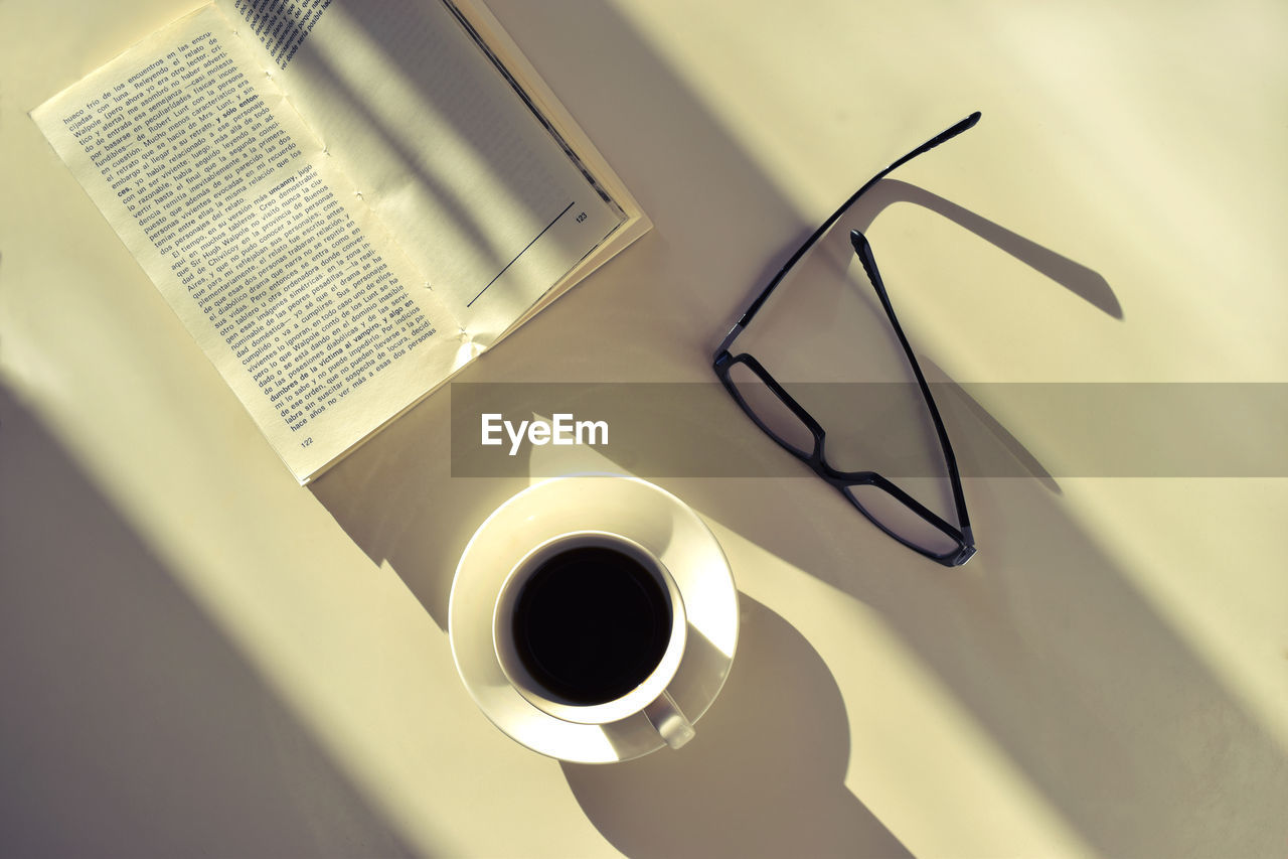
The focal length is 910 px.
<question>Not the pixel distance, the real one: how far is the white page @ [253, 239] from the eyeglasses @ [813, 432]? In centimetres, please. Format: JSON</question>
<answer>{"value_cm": 25.0}</answer>
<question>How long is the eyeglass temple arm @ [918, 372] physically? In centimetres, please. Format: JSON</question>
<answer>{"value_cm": 14.2}</answer>
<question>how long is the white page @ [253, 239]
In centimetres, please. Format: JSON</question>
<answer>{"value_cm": 19.1}</answer>
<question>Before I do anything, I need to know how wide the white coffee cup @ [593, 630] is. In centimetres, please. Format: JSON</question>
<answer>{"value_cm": 7.7}</answer>
